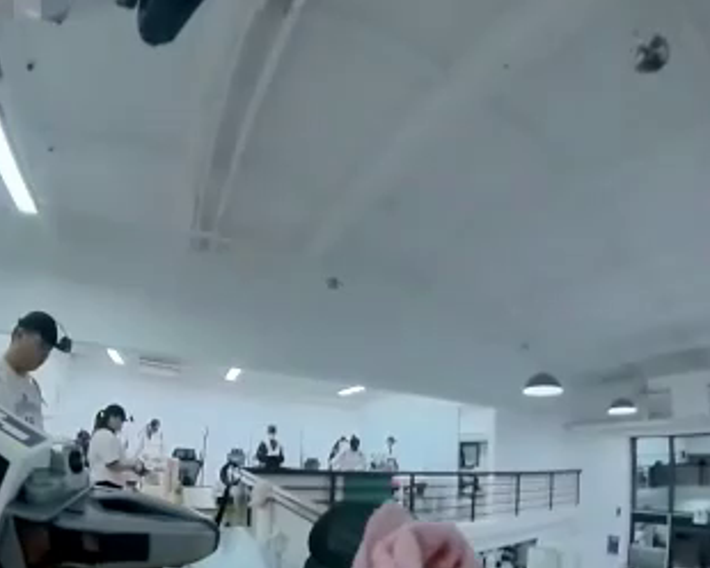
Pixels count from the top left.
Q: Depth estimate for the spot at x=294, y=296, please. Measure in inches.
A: approx. 153.8 inches
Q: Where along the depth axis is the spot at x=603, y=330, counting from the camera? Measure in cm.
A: approx. 416.8 centimetres
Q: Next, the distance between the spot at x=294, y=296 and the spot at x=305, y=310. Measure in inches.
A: approx. 7.7 inches
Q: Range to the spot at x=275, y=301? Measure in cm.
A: approx. 385.1 centimetres
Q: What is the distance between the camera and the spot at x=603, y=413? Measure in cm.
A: approx. 472.9 centimetres
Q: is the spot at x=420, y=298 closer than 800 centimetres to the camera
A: yes
